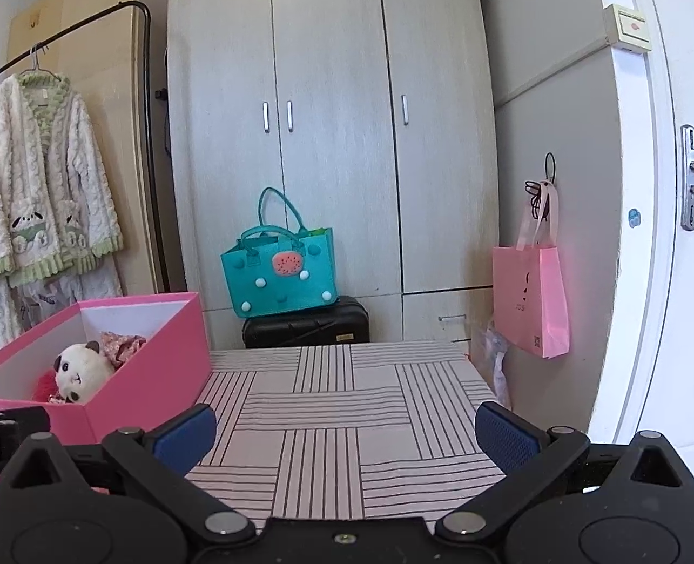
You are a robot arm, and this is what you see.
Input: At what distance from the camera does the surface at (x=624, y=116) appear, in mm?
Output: Roughly 592 mm from the viewpoint.
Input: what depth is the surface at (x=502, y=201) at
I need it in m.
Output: Its depth is about 1.289 m.
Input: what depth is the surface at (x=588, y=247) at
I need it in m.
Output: Looks like 0.770 m.
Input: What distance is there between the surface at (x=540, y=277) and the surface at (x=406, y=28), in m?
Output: I get 0.893 m.
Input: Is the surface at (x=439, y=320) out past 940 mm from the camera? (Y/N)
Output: Y
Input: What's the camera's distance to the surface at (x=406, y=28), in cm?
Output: Its depth is about 112.1 cm.
